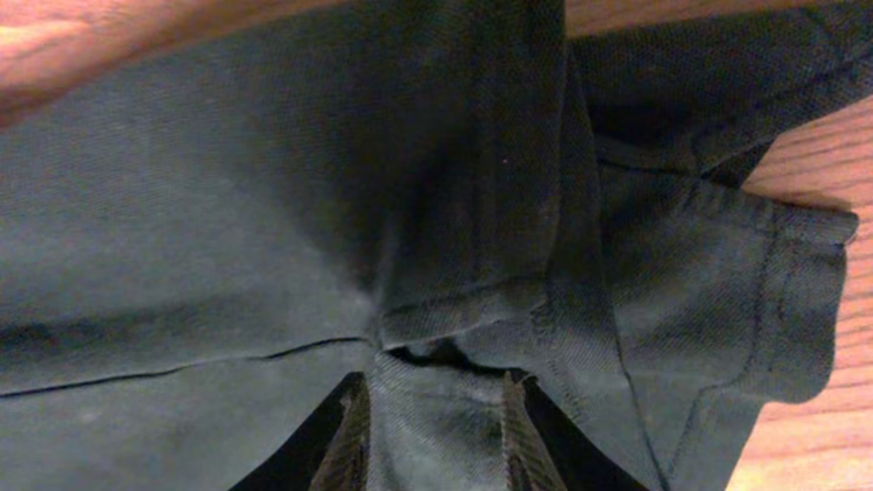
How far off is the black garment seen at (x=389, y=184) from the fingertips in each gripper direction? Looks like 0.013 meters left, 0.033 meters up and 0.052 meters forward.
